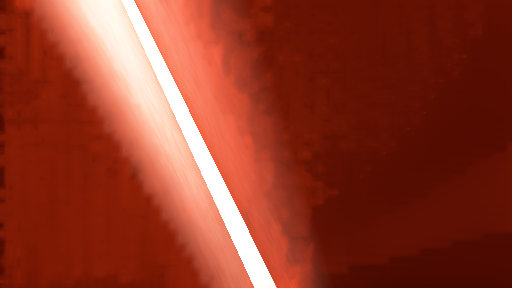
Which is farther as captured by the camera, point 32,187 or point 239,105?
point 239,105

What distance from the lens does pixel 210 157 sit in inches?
69.46

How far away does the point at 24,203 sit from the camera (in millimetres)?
70

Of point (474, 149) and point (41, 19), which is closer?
point (474, 149)

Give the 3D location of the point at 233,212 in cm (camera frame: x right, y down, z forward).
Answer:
(-13.0, 39.7, 159.9)

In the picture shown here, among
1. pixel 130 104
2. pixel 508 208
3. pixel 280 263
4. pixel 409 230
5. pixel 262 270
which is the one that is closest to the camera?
pixel 508 208

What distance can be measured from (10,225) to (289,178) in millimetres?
182

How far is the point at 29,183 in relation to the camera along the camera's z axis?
75mm

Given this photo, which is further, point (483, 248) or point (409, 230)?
point (409, 230)

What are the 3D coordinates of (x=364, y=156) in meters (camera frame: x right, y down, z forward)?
(0.042, 0.005, 0.106)

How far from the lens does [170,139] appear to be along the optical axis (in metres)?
0.601

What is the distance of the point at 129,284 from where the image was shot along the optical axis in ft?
0.342

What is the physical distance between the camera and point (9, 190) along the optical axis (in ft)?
0.218

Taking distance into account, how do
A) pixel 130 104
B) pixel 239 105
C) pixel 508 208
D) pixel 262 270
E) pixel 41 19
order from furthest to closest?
pixel 262 270 → pixel 130 104 → pixel 239 105 → pixel 41 19 → pixel 508 208

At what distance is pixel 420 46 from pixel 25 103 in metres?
0.119

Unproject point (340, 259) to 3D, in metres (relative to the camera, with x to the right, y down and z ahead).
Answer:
(0.059, 0.081, 0.193)

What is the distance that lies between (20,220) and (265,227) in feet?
1.776

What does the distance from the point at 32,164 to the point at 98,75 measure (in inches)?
6.23

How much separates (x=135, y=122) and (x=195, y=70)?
245 mm

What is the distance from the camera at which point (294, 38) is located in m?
0.116

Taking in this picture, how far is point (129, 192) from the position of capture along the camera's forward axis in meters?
0.155

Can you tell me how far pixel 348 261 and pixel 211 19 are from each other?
0.691 ft

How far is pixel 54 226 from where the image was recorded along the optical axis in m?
0.077
